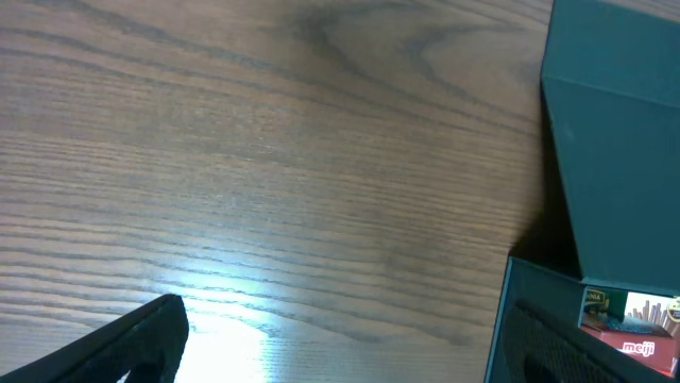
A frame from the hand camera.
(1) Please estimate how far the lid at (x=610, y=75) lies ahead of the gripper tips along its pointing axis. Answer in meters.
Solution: ~0.263 meters.
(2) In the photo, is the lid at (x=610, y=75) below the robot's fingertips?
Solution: No.
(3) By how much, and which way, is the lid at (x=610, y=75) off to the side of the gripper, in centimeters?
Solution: Right by 24.9 centimeters.
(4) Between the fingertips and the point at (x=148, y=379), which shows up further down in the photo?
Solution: The point at (x=148, y=379).
